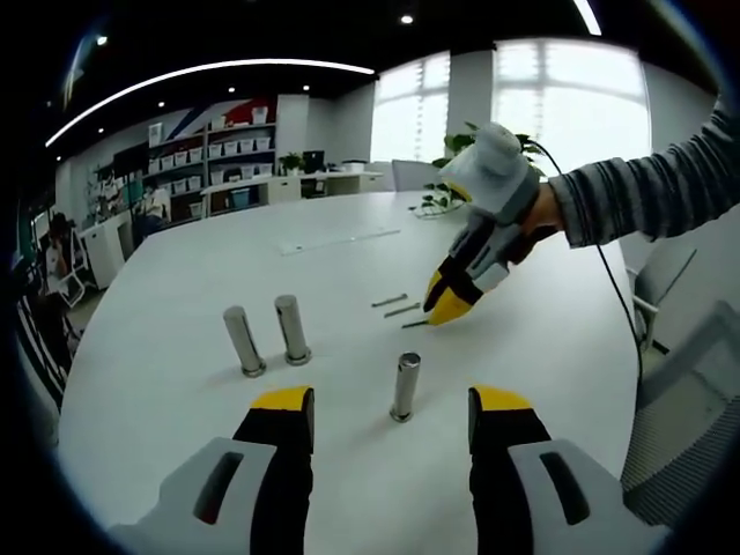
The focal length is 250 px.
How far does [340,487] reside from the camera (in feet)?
0.373

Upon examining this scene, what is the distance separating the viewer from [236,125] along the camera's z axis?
3469 mm

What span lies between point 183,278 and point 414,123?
378.3 centimetres

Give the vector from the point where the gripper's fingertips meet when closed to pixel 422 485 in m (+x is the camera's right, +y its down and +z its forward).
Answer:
(0.021, 0.073, 0.002)

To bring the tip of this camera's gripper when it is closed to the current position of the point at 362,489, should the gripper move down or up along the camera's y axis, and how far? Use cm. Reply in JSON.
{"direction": "down", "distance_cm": 7.2}

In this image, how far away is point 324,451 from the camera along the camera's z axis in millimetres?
137

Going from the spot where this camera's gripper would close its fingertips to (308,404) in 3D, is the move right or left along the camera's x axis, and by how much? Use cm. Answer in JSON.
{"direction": "left", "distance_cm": 3.4}

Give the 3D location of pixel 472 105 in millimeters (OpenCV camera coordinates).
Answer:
(1033, -2094, 2200)

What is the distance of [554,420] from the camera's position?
151mm

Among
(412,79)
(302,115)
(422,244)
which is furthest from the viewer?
(302,115)

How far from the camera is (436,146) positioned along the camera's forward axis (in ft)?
9.700

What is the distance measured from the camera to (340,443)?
0.145 m

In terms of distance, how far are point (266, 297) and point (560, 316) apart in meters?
0.423

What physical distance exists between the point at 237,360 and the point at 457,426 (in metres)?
0.209

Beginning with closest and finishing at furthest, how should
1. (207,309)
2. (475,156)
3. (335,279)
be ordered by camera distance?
(475,156)
(207,309)
(335,279)

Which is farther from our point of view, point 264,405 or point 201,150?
point 201,150

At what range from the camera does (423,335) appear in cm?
25.7

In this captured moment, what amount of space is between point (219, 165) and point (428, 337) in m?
5.256

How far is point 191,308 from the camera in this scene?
264 millimetres

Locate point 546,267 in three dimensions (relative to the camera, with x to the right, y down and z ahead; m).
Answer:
(0.361, -0.034, 0.462)

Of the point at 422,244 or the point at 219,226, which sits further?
the point at 219,226

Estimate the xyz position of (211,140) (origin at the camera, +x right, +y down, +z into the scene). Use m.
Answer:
(-3.469, -2.843, 3.332)

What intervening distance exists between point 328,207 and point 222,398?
794mm

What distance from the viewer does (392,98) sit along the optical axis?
3.312 m

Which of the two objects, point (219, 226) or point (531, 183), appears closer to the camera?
point (531, 183)

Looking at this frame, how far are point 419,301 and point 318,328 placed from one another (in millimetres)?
135

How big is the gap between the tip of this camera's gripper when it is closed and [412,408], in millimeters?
75
